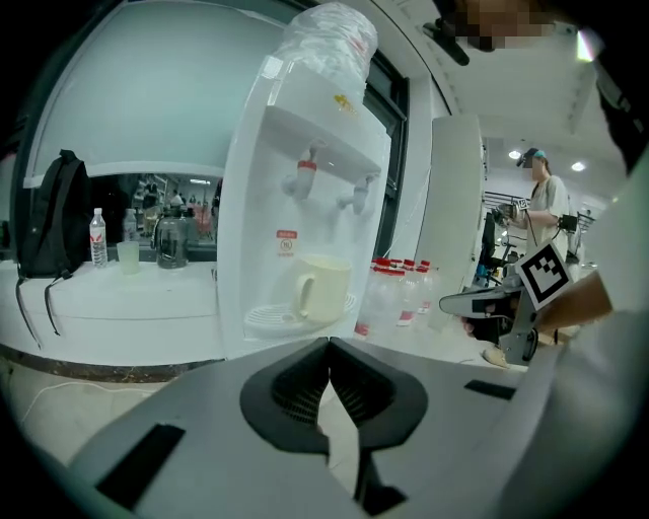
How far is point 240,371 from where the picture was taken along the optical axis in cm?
6.0

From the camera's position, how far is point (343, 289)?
8.80 inches

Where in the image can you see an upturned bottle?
(331,42)

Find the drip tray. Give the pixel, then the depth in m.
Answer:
[266, 319], 0.206 m

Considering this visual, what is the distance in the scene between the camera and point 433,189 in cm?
104.8

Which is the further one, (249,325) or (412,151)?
(412,151)

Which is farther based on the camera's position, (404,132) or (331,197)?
(404,132)

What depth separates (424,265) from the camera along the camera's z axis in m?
1.015

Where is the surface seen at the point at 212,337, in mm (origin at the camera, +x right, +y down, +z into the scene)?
(-386, 257, 419)

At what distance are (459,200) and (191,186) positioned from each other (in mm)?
1716

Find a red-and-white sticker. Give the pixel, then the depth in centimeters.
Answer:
(287,244), 24.2 centimeters

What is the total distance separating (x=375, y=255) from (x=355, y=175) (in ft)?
4.239

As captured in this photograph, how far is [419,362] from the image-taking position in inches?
2.56

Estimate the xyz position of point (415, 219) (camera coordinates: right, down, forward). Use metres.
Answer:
(0.757, -0.358, 1.181)

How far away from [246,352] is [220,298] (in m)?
0.106

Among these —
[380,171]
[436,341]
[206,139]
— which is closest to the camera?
[380,171]

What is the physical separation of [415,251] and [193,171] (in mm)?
1554

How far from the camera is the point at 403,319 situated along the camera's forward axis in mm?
773

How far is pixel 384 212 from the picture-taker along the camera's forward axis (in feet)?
4.588

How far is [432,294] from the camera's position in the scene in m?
0.972
